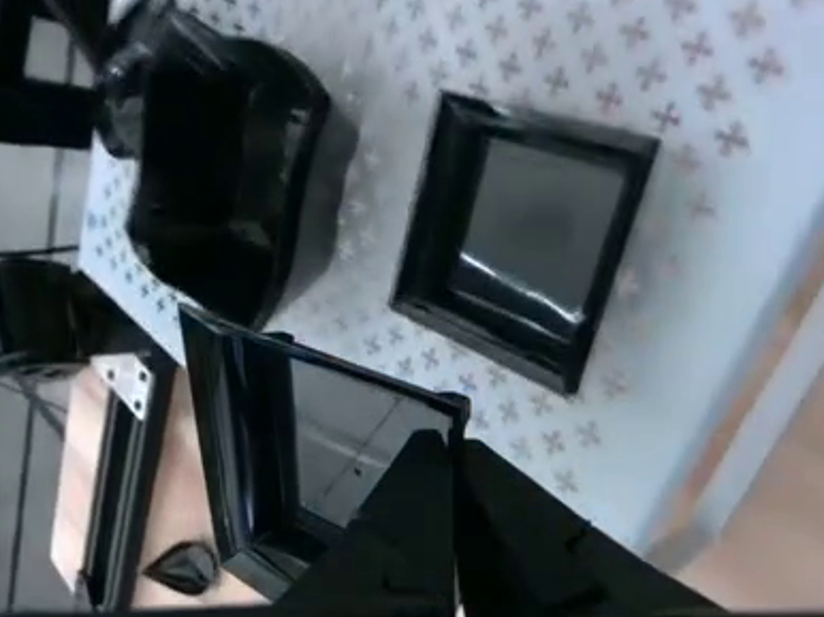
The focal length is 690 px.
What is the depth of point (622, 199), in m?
0.167
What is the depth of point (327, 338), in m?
0.250
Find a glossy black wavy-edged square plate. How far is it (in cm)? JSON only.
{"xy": [534, 178], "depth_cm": 17.8}
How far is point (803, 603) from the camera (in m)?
0.293
